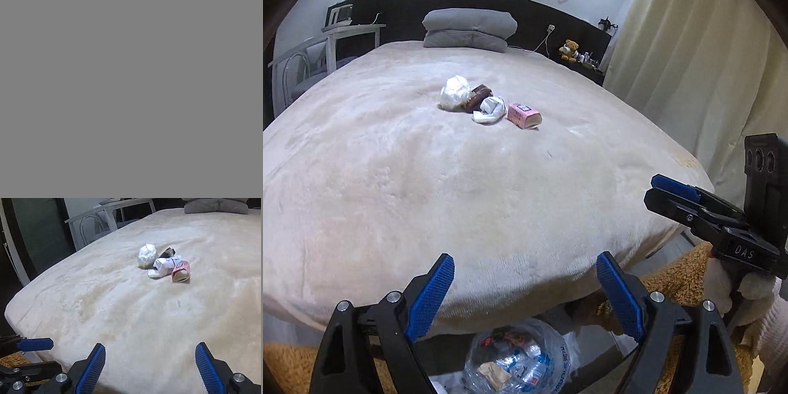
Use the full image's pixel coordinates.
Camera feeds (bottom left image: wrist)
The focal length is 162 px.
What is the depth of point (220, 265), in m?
0.34
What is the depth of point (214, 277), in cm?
30.3
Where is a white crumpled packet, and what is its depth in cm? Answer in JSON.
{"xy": [165, 265], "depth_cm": 33.1}
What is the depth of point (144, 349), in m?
0.22
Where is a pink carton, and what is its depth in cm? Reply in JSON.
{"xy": [181, 272], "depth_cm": 29.1}
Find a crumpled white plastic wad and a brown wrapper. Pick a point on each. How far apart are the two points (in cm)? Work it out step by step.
Crumpled white plastic wad: at (147, 255), depth ≈ 38.8 cm
Brown wrapper: at (168, 252), depth ≈ 37.2 cm
Gap across the image ≈ 5.2 cm
Depth gap = 38.8 − 37.2 = 1.6 cm
Total distance = √(gap across the image² + depth gap²) = √(5.2² + 1.6²) = 5.4 cm
